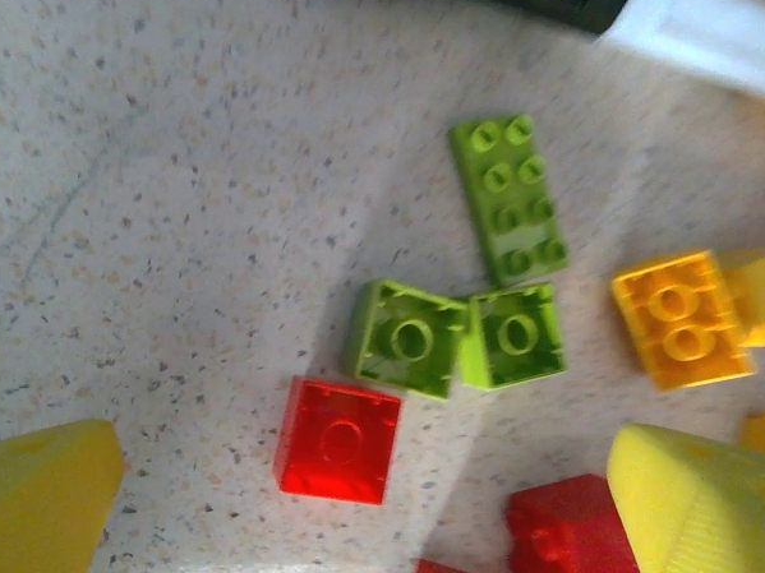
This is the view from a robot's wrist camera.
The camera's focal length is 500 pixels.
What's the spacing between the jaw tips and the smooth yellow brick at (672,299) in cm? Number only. 15.2
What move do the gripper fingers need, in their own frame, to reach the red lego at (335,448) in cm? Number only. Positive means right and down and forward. [-0.8, +4.1, +3.8]
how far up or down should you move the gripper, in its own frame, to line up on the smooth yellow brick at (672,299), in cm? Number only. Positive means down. +2.3
